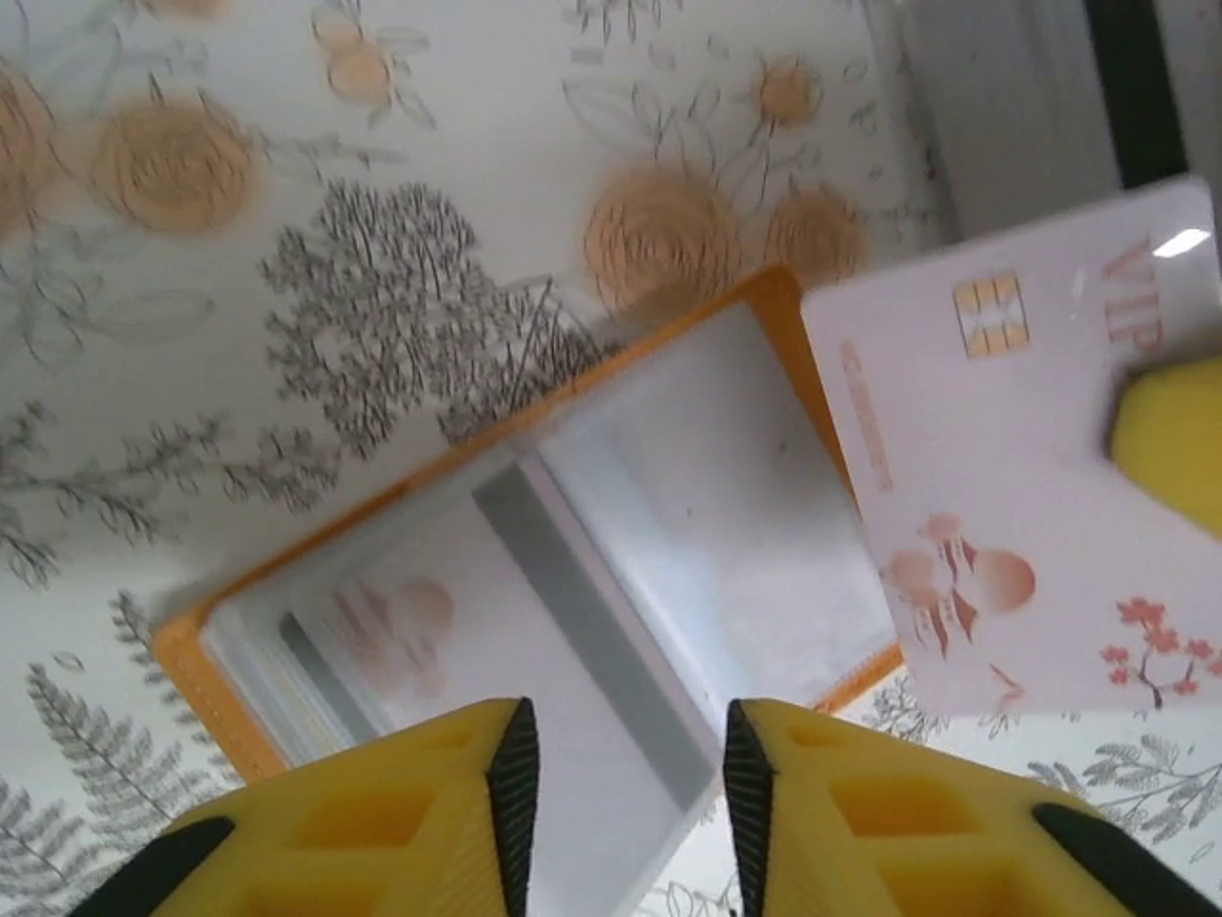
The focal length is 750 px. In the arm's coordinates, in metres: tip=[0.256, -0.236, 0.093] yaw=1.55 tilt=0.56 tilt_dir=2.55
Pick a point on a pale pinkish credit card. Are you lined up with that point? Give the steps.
Pale pinkish credit card: at (1051, 591)
Going straight down, the gripper lands at: (533, 632)
Offset right in the image ≈ 0.077 m
Offset up in the image ≈ 0.012 m
Image right, in the arm's axes = (cos(yaw), sin(yaw)) = (cos(1.55), sin(1.55)) = (0.021, 1.000)
Image up, in the arm's axes = (-sin(yaw), cos(yaw)) = (-1.000, 0.021)
Move = offset right · image right + offset up · image up = 0.077 · (0.021, 1.000) + 0.012 · (-1.000, 0.021) = (-0.010, 0.077) m
Target = tip + move = (0.256, -0.236) + (-0.010, 0.077) = (0.246, -0.159) m
Length of the move = √((-0.010)² + 0.077²) = 0.078 m
Lined up (within 0.02 m)? 0.078 ≥ 0.02, so no
